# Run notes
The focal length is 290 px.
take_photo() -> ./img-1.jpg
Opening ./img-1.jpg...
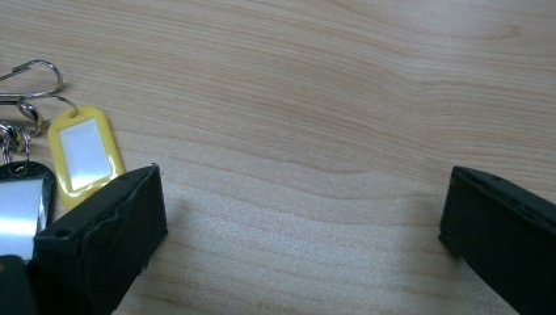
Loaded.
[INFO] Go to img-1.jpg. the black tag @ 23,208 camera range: 9.6 centimeters
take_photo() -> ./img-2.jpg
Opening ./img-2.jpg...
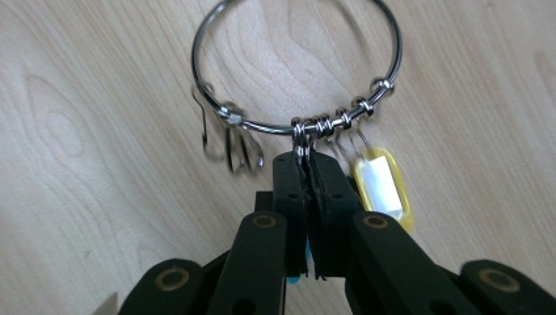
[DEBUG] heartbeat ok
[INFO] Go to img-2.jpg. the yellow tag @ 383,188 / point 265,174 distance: 5.8 centimeters
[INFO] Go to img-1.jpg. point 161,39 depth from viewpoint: 13.7 centimeters
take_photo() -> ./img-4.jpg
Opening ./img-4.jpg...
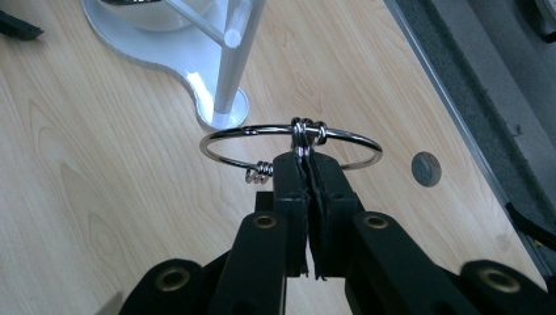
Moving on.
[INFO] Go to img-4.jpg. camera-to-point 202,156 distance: 31.4 centimeters
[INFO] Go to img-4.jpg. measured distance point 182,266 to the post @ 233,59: 17.6 centimeters
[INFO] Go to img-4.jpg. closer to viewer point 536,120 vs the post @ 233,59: the post @ 233,59
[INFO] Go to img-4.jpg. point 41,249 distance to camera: 26.0 centimeters
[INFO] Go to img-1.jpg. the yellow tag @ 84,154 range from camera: 10.6 centimeters
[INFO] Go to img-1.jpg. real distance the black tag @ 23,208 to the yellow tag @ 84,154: 2.5 centimeters
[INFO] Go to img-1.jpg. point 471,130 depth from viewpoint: 11.5 centimeters
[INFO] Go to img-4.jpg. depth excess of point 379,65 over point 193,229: 10.4 centimeters
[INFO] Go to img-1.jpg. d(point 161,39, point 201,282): 11.3 centimeters
